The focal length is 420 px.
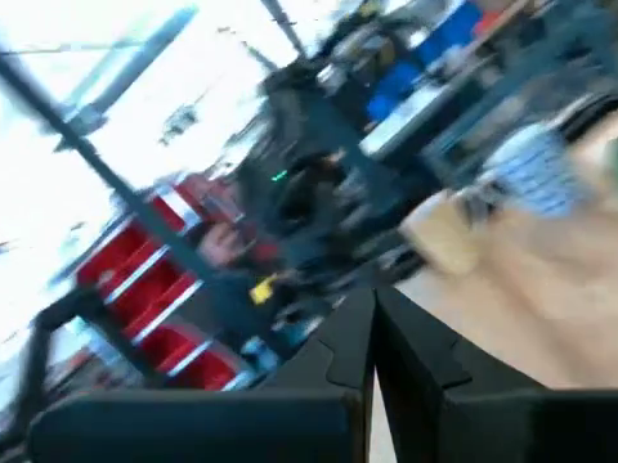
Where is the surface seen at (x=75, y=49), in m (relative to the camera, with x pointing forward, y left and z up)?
(3.582, 1.926, 1.507)

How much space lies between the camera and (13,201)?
11.297 ft

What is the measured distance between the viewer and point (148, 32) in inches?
141.44

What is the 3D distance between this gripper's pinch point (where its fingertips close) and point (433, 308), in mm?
470

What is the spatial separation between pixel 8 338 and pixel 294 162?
148.95 inches

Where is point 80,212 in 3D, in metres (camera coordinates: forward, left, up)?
(3.458, 1.818, 0.149)

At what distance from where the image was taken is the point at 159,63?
3.620m

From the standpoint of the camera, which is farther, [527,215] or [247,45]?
[247,45]

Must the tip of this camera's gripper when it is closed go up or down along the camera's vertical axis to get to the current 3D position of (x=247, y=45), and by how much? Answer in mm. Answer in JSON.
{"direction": "up", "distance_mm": 1617}

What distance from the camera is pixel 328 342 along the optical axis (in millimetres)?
72

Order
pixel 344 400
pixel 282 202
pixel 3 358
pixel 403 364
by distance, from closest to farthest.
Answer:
pixel 344 400, pixel 403 364, pixel 282 202, pixel 3 358

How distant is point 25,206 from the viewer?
344.7cm

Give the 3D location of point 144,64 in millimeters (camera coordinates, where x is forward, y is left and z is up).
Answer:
(3612, 1376, 1405)

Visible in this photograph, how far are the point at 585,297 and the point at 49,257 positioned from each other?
151.05 inches

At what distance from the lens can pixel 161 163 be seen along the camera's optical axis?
141.61 inches

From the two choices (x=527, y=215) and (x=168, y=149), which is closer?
(x=527, y=215)

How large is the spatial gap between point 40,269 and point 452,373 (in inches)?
156.76

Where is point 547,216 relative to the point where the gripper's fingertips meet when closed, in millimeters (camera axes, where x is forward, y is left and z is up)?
(404, -288, 38)

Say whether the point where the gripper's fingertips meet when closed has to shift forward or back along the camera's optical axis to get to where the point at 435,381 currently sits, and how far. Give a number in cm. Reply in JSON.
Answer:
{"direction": "back", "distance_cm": 4.9}

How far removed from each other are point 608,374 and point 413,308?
272mm

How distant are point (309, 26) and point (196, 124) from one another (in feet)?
4.053

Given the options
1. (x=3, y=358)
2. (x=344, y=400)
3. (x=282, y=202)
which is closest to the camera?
(x=344, y=400)

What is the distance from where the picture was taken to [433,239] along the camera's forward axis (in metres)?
0.564

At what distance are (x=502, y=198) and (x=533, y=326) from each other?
35.8 centimetres

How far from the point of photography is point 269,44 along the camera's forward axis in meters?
3.583

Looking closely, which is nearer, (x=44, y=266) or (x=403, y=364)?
(x=403, y=364)

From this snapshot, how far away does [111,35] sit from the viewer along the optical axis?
3.597 metres
